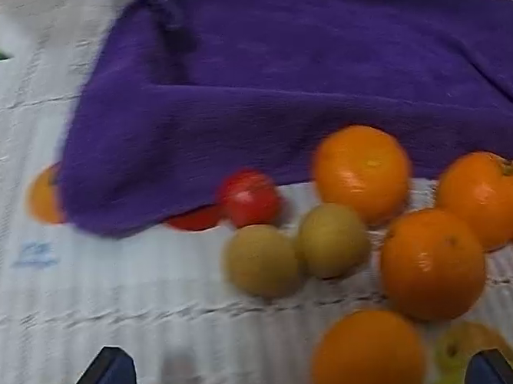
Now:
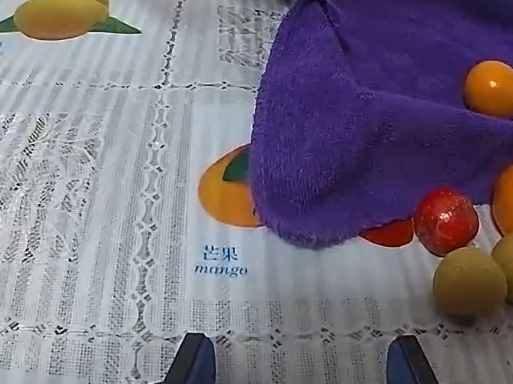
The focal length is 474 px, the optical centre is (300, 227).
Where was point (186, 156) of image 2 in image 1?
[24, 166]
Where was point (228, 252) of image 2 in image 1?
[43, 247]
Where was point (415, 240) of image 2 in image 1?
[221, 223]
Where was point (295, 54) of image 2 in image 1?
[110, 61]
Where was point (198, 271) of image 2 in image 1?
[16, 265]
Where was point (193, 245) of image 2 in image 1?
[16, 243]
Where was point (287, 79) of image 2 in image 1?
[100, 85]
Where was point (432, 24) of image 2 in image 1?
[304, 9]
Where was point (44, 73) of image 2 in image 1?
out of view
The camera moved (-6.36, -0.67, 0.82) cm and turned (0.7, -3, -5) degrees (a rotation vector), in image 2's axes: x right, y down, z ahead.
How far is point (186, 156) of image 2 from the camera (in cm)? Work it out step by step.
In image 1: (24, 166)
Lens distortion: too large to triangulate
Depth by eye: about 17.7 cm
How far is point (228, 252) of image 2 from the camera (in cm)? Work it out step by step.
In image 1: (43, 247)
Lens distortion: too large to triangulate
Depth by eye: about 15.3 cm
